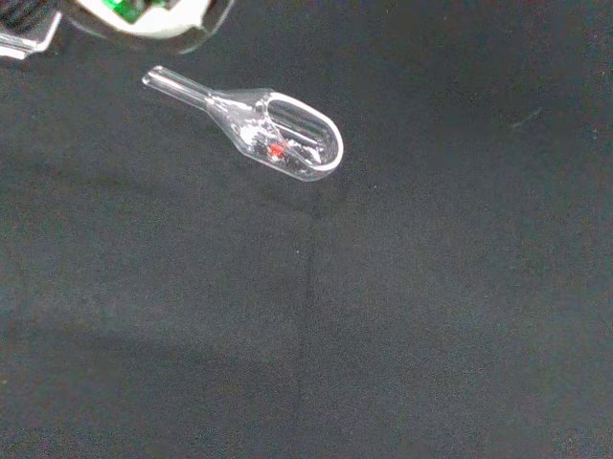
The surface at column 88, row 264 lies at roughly 260 millimetres from the camera.
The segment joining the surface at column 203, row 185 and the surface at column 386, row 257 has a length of 100 millimetres.
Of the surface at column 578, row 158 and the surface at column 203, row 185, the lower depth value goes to the surface at column 203, row 185.
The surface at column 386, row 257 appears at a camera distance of 300 millimetres.
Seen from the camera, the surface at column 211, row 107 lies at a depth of 313 millimetres.
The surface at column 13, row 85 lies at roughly 293 millimetres from the camera.
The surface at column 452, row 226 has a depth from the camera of 319 millimetres.
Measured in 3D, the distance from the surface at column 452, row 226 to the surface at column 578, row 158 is 110 millimetres.
